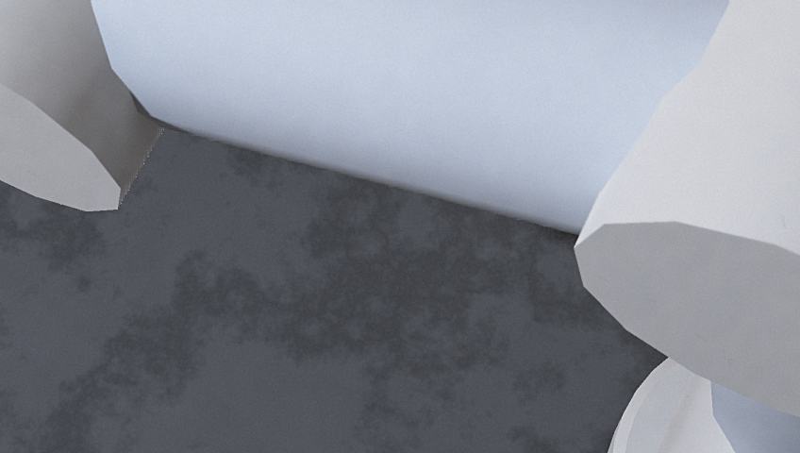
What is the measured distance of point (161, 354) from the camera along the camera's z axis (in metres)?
0.62

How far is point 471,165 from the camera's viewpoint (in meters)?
0.34

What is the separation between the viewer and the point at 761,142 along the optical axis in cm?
29.3

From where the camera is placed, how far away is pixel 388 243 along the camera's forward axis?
2.087 feet

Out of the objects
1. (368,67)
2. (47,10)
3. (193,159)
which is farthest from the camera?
(193,159)

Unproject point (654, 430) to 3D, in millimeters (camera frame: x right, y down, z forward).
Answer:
(90, 72, 573)

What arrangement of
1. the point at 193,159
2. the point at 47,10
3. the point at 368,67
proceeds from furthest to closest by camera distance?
1. the point at 193,159
2. the point at 47,10
3. the point at 368,67

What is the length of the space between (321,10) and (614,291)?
0.09 metres

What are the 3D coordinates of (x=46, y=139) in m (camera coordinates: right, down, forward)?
(-0.083, -0.020, 0.380)

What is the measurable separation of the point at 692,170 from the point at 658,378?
11.54 inches

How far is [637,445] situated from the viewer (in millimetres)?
571

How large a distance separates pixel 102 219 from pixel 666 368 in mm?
227

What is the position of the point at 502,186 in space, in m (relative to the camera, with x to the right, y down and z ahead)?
(0.022, -0.008, 0.343)

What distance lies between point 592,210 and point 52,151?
13.7 cm

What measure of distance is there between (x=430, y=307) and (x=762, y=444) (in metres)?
0.21

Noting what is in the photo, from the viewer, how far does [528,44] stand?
12.90 inches

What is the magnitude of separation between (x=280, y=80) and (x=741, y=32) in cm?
10.1

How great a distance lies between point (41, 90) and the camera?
1.186 feet

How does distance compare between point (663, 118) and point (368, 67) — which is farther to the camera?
point (368, 67)

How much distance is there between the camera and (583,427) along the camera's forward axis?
0.61 m

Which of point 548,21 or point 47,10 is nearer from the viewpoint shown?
point 548,21

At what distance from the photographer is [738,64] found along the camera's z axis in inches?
11.99
